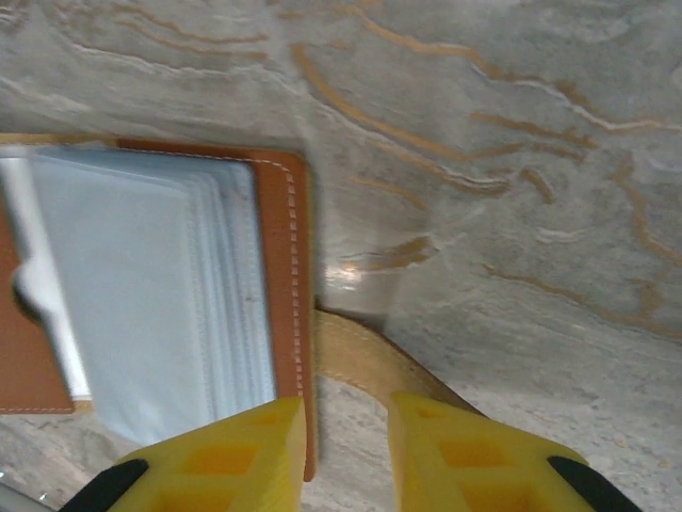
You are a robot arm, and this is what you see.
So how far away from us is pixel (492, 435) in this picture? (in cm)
Depth: 7.0 centimeters.
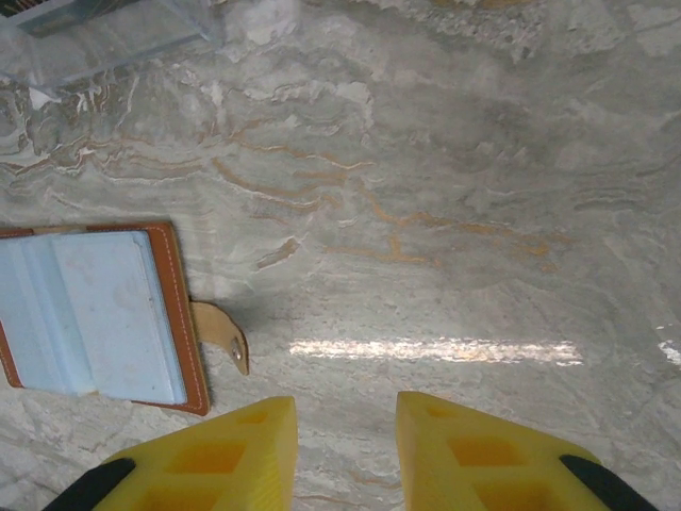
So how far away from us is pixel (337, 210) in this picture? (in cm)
Depth: 16.6 centimeters.
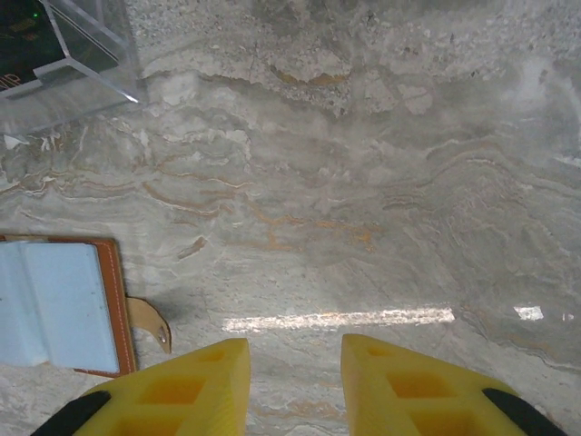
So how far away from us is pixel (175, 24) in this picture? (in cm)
Depth: 18.7 centimeters.
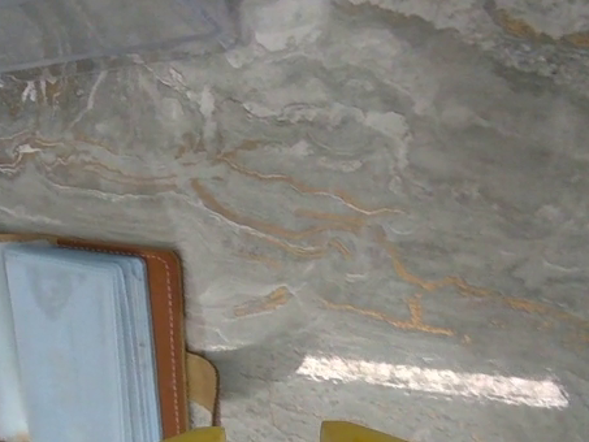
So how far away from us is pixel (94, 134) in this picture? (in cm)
Depth: 18.9 centimeters.
